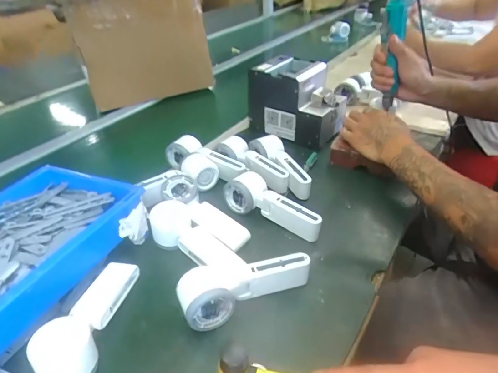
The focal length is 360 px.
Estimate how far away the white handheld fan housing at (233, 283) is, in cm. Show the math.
Opposite edges: (184, 316), (308, 255)
Real span: about 17.0 cm
Apparent span = sqrt((308 - 184)^2 + (316 - 255)^2) = 138 px
Distance = focal length * real span / apparent span = 360 * 17.0 / 138 = 44.3 cm
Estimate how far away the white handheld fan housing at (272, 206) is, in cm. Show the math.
Opposite edges: (224, 185), (321, 223)
Real span: about 16.7 cm
Apparent span = sqrt((321 - 224)^2 + (223 - 185)^2) = 104 px
Distance = focal length * real span / apparent span = 360 * 16.7 / 104 = 57.8 cm
